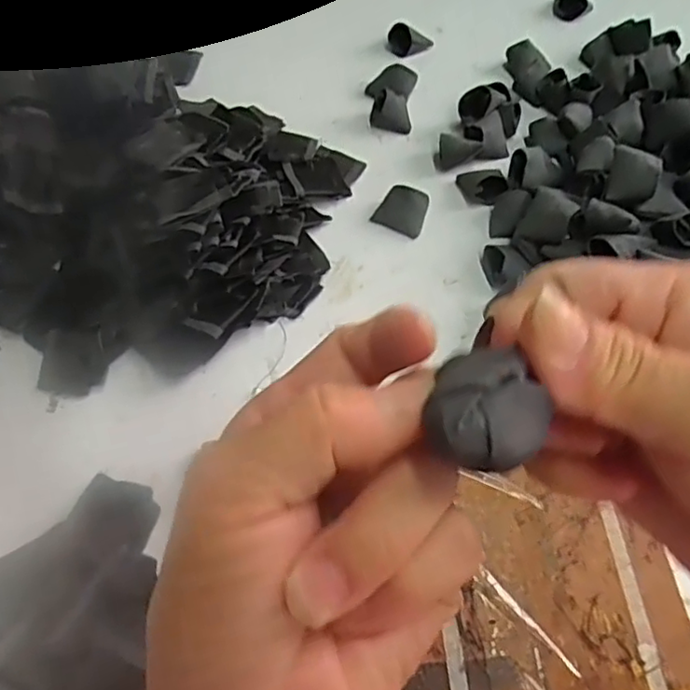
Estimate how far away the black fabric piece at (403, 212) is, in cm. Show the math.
Edge pixels: (374, 211), (421, 231)
True size ≈ 4.2 cm
Size in pixels = √((421 - 374)² + (231 - 211)²) = 51 px
Focal length ≈ 630 px
Depth = focal length · true size / size in pixels = 630 · 4.2 / 51 = 51.9 cm
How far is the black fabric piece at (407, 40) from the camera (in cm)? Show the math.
Edge pixels: (391, 27), (427, 50)
True size ≈ 4.4 cm
Size in pixels = √((427 - 391)² + (50 - 27)²) = 43 px
Depth = focal length · true size / size in pixels = 630 · 4.4 / 43 = 64.5 cm
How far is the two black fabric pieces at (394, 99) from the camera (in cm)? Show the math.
Edge pixels: (396, 63), (396, 133)
True size ≈ 6.6 cm
Size in pixels = 133 - 63 = 70 px
Depth = focal length · true size / size in pixels = 630 · 6.6 / 70 = 59.4 cm
